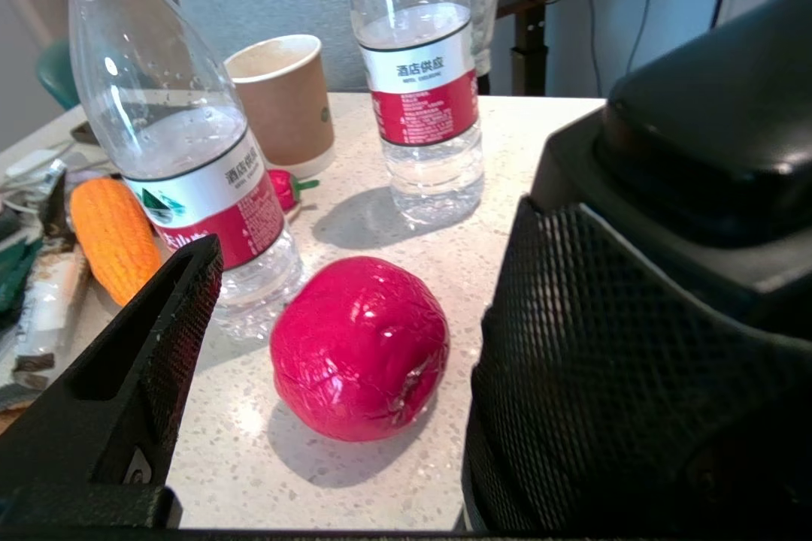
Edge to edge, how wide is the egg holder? I can't answer that: there isn't an egg holder in the photo.
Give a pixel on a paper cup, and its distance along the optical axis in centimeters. x=284, y=97, 35.9 cm
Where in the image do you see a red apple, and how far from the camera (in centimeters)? x=358, y=350, 18.9 cm
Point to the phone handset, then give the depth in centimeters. I can't see the phone handset here.
